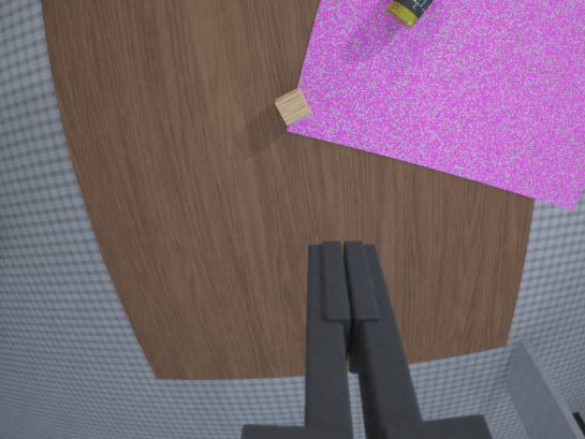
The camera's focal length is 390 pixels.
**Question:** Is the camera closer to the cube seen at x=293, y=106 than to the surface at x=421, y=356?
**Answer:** yep

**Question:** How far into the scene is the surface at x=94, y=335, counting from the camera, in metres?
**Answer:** 1.444 metres

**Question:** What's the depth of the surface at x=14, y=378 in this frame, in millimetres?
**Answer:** 1659 millimetres

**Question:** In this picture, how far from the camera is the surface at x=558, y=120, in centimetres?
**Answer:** 40.4 centimetres

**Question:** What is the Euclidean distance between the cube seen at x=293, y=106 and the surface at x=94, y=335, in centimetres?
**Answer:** 146.0 centimetres

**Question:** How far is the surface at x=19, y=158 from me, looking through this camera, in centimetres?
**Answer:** 111.7 centimetres

